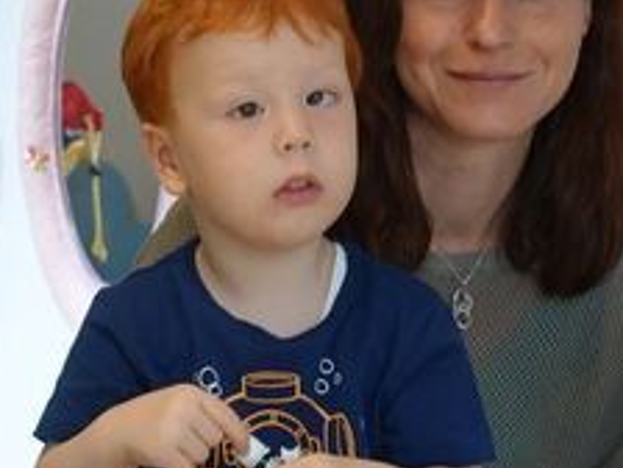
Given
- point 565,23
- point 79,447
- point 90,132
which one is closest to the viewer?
point 79,447

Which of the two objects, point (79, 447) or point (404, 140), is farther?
point (404, 140)

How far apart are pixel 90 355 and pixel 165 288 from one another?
0.26 feet

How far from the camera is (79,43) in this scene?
3.84 m

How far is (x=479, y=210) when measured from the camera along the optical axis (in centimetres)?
212

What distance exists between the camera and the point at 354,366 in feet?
5.73

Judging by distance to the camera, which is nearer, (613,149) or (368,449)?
(368,449)

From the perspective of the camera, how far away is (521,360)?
6.91ft

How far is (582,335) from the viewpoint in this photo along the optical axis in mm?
2116

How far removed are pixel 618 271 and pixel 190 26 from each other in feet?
1.91

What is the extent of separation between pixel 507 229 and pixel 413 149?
0.38 feet

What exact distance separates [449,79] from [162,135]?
36cm

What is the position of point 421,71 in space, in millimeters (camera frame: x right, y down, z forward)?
(98, -145, 2042)

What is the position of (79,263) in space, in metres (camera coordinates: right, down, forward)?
(-0.39, 0.05, 3.81)

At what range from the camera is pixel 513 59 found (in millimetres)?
2011

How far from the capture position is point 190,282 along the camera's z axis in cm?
178

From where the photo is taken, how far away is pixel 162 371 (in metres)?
1.75

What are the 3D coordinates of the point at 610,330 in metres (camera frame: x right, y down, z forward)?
(0.28, 0.09, 2.11)

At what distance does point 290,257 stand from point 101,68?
2029 millimetres

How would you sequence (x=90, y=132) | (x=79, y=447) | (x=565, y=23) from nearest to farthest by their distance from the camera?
(x=79, y=447) < (x=565, y=23) < (x=90, y=132)

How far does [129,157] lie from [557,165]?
1572 millimetres

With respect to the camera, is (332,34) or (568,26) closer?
(332,34)

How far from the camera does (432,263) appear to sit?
2.09 metres
